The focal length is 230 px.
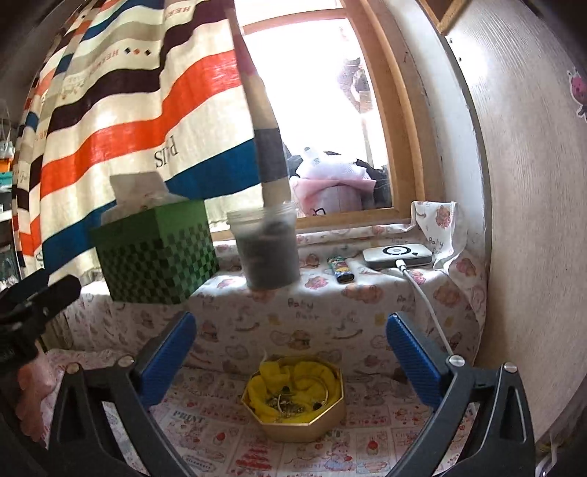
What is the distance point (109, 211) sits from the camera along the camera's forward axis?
10.60 inches

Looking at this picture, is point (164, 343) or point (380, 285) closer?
point (164, 343)

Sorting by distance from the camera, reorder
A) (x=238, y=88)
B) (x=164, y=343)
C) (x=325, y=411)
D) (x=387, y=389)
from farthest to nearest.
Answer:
(x=387, y=389) > (x=238, y=88) > (x=325, y=411) > (x=164, y=343)

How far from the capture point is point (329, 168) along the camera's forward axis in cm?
41.7

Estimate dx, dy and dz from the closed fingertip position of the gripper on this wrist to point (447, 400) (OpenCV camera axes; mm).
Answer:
(44, 8, -87)

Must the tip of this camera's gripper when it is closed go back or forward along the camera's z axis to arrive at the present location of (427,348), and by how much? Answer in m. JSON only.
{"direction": "back", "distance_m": 0.061}

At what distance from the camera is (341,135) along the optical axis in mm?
413

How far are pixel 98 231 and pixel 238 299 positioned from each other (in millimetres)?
256

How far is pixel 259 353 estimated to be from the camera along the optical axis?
291 millimetres

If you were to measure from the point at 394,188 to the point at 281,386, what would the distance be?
369 millimetres

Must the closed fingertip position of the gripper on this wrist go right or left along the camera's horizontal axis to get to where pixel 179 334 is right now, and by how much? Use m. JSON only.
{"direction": "left", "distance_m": 0.051}

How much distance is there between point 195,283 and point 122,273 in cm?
12.2

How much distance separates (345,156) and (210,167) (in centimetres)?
26.3

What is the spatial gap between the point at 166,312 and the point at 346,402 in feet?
0.956

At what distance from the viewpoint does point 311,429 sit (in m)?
0.169

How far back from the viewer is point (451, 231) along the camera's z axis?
0.786 feet

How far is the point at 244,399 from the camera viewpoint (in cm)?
21.7

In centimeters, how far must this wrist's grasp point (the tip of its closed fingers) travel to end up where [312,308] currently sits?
13.1

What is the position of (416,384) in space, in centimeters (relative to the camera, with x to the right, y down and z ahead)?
(4.8, 5.3, 6.6)

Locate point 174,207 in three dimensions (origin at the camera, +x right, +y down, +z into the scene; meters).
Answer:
(-0.160, -0.055, 0.273)

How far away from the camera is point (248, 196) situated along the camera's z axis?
0.311 m

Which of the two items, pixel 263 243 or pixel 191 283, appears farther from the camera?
pixel 191 283

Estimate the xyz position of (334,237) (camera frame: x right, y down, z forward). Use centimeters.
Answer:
(6.6, -1.6, 35.1)

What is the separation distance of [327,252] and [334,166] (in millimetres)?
180

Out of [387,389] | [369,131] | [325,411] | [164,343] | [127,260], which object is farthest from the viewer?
[369,131]

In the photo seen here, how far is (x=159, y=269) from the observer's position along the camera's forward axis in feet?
0.841

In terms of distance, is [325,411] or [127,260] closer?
[325,411]
